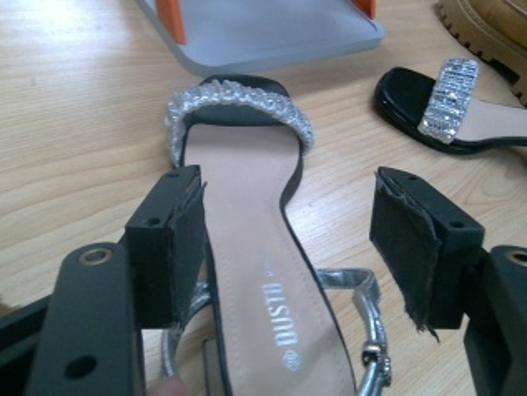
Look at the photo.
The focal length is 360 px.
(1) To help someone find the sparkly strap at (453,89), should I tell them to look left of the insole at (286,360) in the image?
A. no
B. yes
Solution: A
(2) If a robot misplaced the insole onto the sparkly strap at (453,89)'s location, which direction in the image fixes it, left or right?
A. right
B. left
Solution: B
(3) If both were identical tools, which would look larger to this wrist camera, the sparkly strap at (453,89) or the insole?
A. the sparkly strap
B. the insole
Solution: B
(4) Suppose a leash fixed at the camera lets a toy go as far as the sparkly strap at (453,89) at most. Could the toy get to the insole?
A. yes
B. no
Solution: A
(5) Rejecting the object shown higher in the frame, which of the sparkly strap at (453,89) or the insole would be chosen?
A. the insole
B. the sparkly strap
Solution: A
